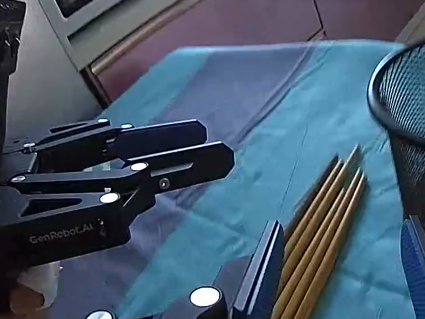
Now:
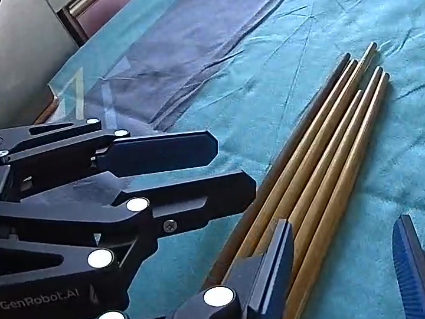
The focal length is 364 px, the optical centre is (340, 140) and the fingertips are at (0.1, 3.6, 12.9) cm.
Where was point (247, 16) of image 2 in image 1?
[255, 107]
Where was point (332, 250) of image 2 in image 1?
[312, 317]
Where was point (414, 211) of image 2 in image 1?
[375, 289]
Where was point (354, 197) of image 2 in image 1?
[333, 276]
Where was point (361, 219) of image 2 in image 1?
[337, 294]
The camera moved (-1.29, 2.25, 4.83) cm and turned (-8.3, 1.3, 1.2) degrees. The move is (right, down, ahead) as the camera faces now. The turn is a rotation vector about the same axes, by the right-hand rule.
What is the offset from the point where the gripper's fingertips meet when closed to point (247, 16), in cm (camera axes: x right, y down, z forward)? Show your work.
Match in image 1: (255, 107)
Lens distortion: too large to triangulate
Depth ~ 26.9 cm
Right of the camera ~ -7.4 cm
Down from the camera ~ -9.8 cm
From the fingertips = (right, down, depth) - fingertips = (-7.4, -9.8, 26.9) - (0.1, 3.6, 12.9) = (-7.5, -13.4, 14.0) cm
Between the fingers? no
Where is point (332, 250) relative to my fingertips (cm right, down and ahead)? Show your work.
Match in image 1: (312, 317)
Lens distortion: large, but it mostly cancels out here
Corrected for the turn = (312, 317) rotated by (8.3, -1.3, -1.2) degrees = (308, 257)
Parallax in x = 308 - 332 = -24 px
Pixels from centre = 308 - 340 = -32 px
Depth = (focal length * move right - pixels from centre * move ahead) / parallax = (364 * (-1.29) - (-32) * 4.83) / (-24) = (-469.56 - (-154.56)) / (-24) = -315 / (-24) = 13.1 cm
Right of the camera = (x - centre x) * depth / focal length = (332 - 340) * 13.1 / 364 = -0.3 cm
Down from the camera = (y - centre y) * depth / focal length = (250 - 140) * 13.1 / 364 = 4.0 cm
From the fingertips = (right, down, depth) - fingertips = (-0.3, 4.0, 13.1) - (0.1, 3.6, 12.9) = (-0.4, 0.4, 0.2) cm
Between the fingers? yes
